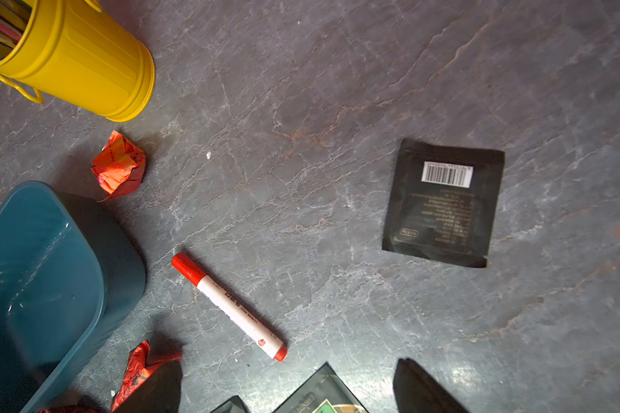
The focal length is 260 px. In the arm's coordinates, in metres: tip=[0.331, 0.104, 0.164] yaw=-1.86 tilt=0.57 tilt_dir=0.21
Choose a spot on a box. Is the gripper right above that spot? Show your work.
Box: pixel (17, 303)
Where the gripper would land: (334, 294)
Offset right in the picture ≈ -0.417 m
Offset up in the picture ≈ -0.037 m
Picture right, in the arm's axes = (cos(yaw), sin(yaw)) = (cos(-1.86), sin(-1.86)) = (-0.285, -0.958)
Picture up, in the arm's axes = (-sin(yaw), cos(yaw)) = (0.958, -0.285)
Move = offset right * picture right + offset up * picture up = -0.417 * (-0.285, -0.958) + (-0.037) * (0.958, -0.285) = (0.083, 0.410) m
Goal = tip + move = (0.331, 0.104) + (0.083, 0.410) = (0.414, 0.514) m
Distance to move = sqrt(0.083^2 + 0.410^2) = 0.418 m
Lined up (within 0.02 m)? 0.418 >= 0.02, so no
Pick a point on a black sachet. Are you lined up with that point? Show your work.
Black sachet: pixel (442, 202)
Where the gripper would land: (334, 294)
Offset right in the picture ≈ 0.088 m
Offset up in the picture ≈ 0.076 m
Picture right, in the arm's axes = (cos(yaw), sin(yaw)) = (cos(-1.86), sin(-1.86)) = (-0.285, -0.958)
Picture up, in the arm's axes = (-sin(yaw), cos(yaw)) = (0.958, -0.285)
Move = offset right * picture right + offset up * picture up = 0.088 * (-0.285, -0.958) + 0.076 * (0.958, -0.285) = (0.048, -0.106) m
Goal = tip + move = (0.331, 0.104) + (0.048, -0.106) = (0.379, -0.002) m
Distance to move = sqrt(0.048^2 + (-0.106)^2) = 0.116 m
Lined up (within 0.02 m)? 0.116 >= 0.02, so no
